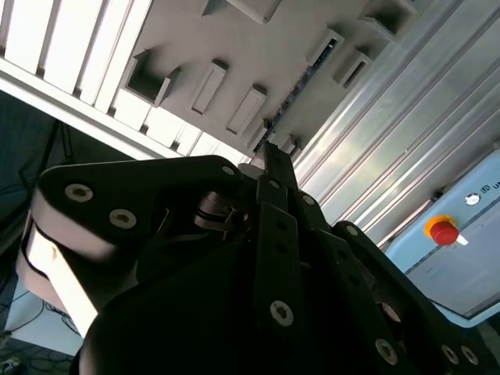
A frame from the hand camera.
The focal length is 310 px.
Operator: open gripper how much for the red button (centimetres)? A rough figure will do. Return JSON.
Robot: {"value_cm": 3}
